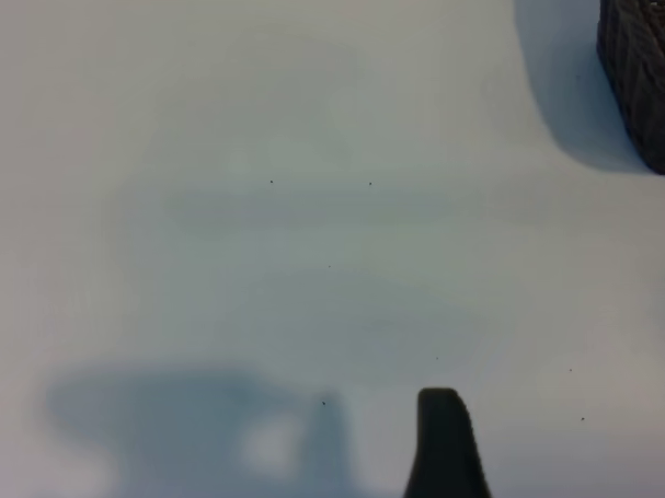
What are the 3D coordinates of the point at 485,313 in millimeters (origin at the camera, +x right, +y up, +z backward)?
(87, -37, -322)

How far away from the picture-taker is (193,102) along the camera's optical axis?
0.392 meters

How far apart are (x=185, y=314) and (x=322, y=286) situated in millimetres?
78

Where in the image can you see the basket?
(643,77)

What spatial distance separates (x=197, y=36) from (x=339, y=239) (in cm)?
20.2

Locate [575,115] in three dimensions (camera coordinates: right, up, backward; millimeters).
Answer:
(169, 93, -394)

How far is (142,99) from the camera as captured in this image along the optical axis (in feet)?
1.288

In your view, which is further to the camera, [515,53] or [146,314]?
[515,53]

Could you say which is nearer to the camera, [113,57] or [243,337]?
[243,337]

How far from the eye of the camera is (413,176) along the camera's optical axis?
366 mm

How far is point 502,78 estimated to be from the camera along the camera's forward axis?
0.409 m

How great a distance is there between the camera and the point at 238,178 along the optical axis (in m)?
0.362

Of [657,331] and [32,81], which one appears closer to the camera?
[657,331]

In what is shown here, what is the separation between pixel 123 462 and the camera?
0.281m

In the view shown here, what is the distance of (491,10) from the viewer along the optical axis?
44.4 centimetres

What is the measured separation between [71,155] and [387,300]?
22.4 centimetres

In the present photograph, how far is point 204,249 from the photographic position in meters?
0.338

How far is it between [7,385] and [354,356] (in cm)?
18.1
